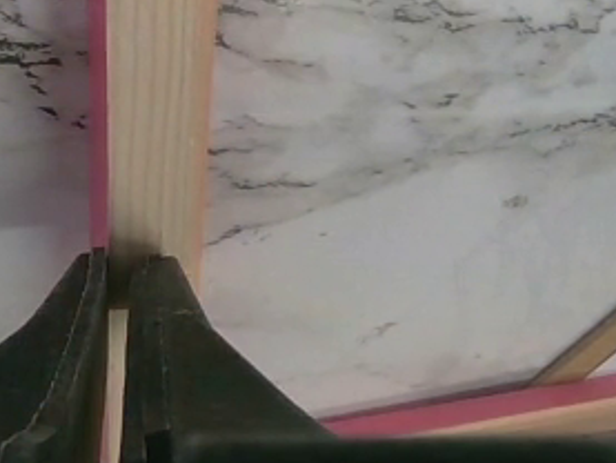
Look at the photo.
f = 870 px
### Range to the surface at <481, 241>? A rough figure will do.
The range from the camera to the surface at <481, 241> is 21 centimeters.

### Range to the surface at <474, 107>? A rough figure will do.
The range from the camera to the surface at <474, 107> is 18 centimeters.

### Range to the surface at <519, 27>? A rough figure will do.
The range from the camera to the surface at <519, 27> is 18 centimeters.

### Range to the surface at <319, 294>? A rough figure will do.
The range from the camera to the surface at <319, 294> is 20 centimeters.

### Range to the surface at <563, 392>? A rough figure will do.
The range from the camera to the surface at <563, 392> is 24 centimeters.

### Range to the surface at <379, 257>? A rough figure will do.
The range from the camera to the surface at <379, 257> is 20 centimeters.

